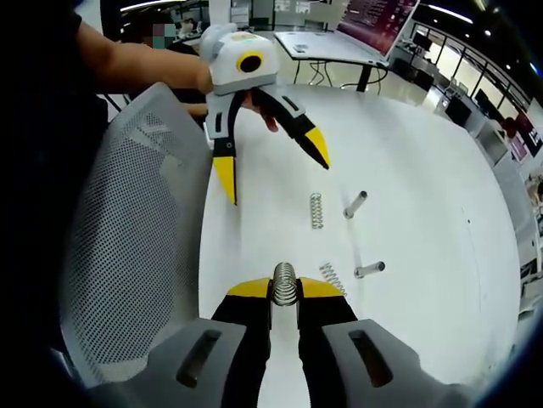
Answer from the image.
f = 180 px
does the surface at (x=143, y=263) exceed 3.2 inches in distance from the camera yes
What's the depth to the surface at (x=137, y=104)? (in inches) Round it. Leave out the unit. 6
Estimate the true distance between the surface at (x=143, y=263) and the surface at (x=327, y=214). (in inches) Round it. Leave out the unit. 10
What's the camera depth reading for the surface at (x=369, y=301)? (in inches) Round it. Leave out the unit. 8
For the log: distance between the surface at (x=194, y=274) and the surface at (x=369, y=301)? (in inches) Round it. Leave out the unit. 10
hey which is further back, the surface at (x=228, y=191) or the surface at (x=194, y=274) surface at (x=194, y=274)
